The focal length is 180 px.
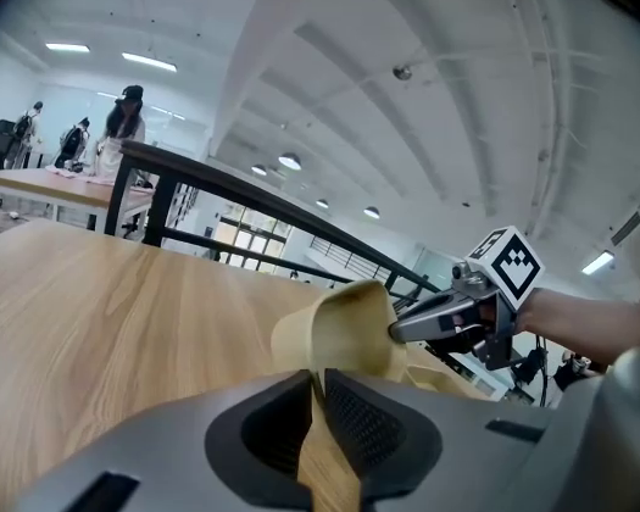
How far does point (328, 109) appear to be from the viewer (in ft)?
11.97

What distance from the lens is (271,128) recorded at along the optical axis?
5.03 meters

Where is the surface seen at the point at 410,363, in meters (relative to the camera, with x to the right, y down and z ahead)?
(0.251, 0.292, 0.426)

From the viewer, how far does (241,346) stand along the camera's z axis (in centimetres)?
25.3

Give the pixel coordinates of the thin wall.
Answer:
[345, 323]

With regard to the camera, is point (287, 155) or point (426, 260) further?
point (426, 260)

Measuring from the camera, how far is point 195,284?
354 millimetres

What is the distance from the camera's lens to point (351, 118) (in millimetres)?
3732

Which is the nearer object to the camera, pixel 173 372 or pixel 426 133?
pixel 173 372

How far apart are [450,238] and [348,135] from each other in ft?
13.62

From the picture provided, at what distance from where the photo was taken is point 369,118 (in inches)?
138.80

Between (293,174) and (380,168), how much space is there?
3513 mm

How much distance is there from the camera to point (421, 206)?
5.76 meters

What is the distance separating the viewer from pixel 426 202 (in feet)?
18.47

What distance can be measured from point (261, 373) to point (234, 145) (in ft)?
25.14

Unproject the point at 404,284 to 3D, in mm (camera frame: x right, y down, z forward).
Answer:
(2302, 752, 4748)

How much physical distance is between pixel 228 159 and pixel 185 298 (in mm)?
7628

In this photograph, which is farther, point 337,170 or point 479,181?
point 337,170
